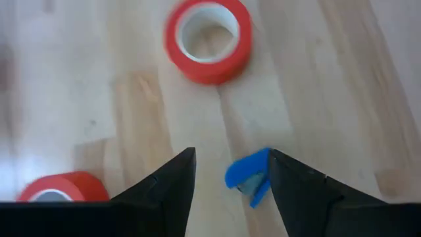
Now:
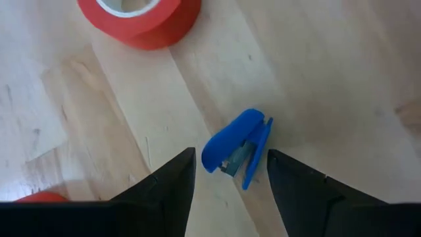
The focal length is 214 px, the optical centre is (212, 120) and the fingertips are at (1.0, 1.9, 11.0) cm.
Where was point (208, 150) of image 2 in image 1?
[230, 171]
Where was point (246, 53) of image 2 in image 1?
[273, 106]
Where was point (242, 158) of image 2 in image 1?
[255, 184]
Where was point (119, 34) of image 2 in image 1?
[189, 71]
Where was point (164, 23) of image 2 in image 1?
[223, 72]
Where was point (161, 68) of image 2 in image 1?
[207, 100]
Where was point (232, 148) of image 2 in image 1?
[249, 174]
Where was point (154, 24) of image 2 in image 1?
[217, 71]
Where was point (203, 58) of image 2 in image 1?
[240, 101]
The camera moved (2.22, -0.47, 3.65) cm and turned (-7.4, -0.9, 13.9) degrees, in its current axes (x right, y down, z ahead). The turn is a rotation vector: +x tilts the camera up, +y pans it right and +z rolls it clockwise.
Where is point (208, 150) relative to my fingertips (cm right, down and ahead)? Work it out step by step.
Same point in image 1: (230, 171)
Lens distortion: small
Corrected for the turn = (230, 171) rotated by (7.4, 0.9, -13.9) degrees = (241, 137)
Disparity in x = 241 − 208 = 33 px
Pixels from centre = 241 − 212 = 29 px
Depth = (focal length × move right − pixels from centre × move ahead) ÷ disparity = (214 × 2.22 − 29 × 3.65) ÷ 33 = (475.08 − 105.85) ÷ 33 = 369.23 ÷ 33 = 11.2 cm
Right of the camera = (x − centre x) × depth ÷ focal length = (208 − 212) × 11.2 ÷ 214 = -0.2 cm
Down from the camera = (y − centre y) × depth ÷ focal length = (150 − 120) × 11.2 ÷ 214 = 1.6 cm
Offset = (right, down, depth) − fingertips = (-0.2, 1.6, 11.2) − (1.0, 1.9, 11.0) = (-1.2, -0.3, 0.2) cm
Between the fingers? yes
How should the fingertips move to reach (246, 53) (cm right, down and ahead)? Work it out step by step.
Same point in image 1: (273, 106)
Lens distortion: small
Corrected for the turn = (273, 106) rotated by (7.4, 0.9, -13.9) degrees = (269, 63)
Disparity in x = 269 − 246 = 23 px
Pixels from centre = 269 − 212 = 57 px
Depth = (focal length × move right − pixels from centre × move ahead) ÷ disparity = (214 × 2.22 − 57 × 3.65) ÷ 23 = (475.08 − 208.05) ÷ 23 = 267.03 ÷ 23 = 11.6 cm
Right of the camera = (x − centre x) × depth ÷ focal length = (246 − 212) × 11.6 ÷ 214 = 1.8 cm
Down from the camera = (y − centre y) × depth ÷ focal length = (53 − 120) × 11.6 ÷ 214 = -3.6 cm
Offset = (right, down, depth) − fingertips = (1.8, -3.6, 11.6) − (1.0, 1.9, 11.0) = (0.8, -5.5, 0.6) cm
Between the fingers? no
